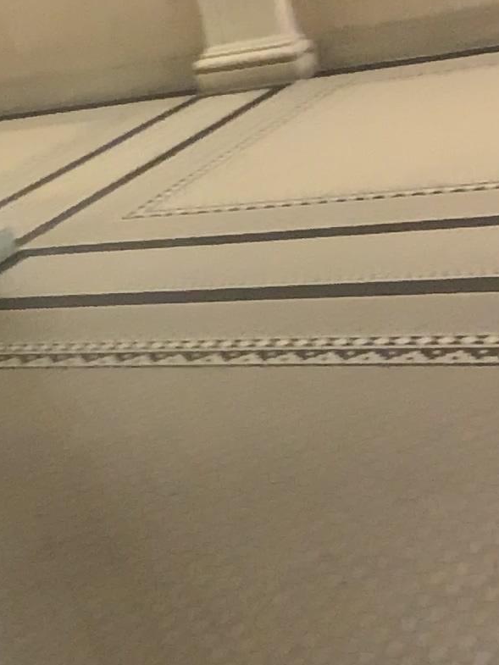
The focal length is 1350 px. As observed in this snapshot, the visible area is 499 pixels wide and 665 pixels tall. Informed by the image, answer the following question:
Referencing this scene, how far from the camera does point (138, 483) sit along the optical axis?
3.30 metres

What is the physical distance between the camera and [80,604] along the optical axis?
281cm

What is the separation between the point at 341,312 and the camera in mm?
4158

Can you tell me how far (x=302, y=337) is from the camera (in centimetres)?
402

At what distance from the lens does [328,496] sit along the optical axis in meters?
3.06

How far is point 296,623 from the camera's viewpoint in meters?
2.60
